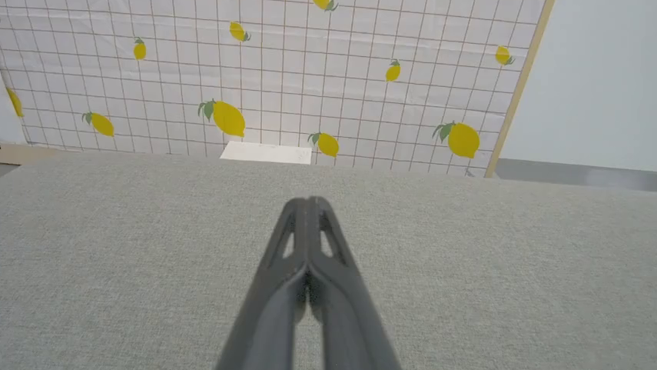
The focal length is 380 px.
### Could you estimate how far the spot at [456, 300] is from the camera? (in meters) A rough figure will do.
0.29

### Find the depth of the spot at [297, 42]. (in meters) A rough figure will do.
0.86

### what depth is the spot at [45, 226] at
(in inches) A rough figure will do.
13

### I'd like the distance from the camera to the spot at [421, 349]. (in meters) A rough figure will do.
0.25

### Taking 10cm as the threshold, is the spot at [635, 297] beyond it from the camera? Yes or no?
Yes

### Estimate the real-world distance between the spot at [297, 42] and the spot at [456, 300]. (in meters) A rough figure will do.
0.72

